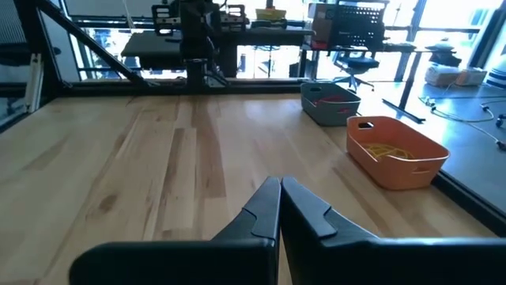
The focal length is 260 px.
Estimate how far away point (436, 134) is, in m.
2.599
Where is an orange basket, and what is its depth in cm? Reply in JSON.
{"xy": [401, 173], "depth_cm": 35.5}
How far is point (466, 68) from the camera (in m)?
4.080
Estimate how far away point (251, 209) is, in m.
0.072
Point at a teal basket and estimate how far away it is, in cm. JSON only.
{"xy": [330, 103], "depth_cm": 53.7}
